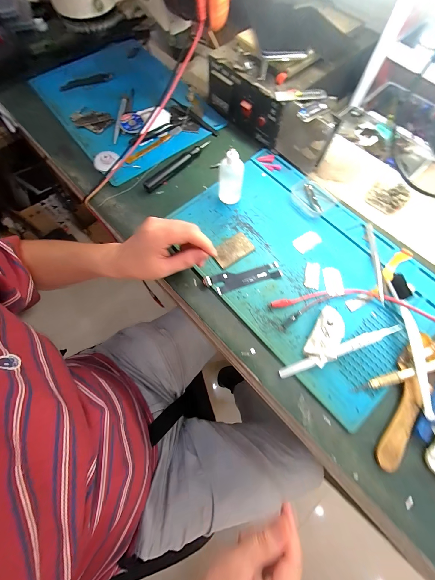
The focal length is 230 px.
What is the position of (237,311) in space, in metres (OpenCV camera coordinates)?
(0.027, 0.029, 0.318)

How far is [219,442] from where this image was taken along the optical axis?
19.42 inches

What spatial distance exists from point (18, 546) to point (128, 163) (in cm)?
47.4

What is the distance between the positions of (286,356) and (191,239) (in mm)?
188

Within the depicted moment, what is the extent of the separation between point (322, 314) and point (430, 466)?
0.192 meters

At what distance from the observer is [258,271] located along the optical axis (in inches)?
13.29

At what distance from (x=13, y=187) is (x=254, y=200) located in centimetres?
121.4

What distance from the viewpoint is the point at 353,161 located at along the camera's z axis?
1.294 ft

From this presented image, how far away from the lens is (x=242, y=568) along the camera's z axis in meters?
0.213

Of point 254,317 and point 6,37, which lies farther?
point 6,37

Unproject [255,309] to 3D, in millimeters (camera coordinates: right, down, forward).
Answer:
(52, 26, 318)

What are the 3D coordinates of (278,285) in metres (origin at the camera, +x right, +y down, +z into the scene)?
(0.087, -0.007, 0.332)

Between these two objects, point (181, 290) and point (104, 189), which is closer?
point (181, 290)

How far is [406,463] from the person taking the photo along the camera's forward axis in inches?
10.24

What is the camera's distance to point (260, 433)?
1.694 ft

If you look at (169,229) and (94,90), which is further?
(94,90)

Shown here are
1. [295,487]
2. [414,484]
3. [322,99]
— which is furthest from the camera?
[295,487]

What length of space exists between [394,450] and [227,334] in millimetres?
223

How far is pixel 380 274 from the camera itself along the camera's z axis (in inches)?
13.08

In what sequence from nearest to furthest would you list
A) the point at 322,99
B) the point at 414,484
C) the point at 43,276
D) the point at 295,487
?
the point at 414,484 → the point at 322,99 → the point at 43,276 → the point at 295,487

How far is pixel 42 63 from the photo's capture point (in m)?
0.496

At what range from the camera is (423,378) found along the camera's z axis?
27.5 cm

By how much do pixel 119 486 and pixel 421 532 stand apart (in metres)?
0.351
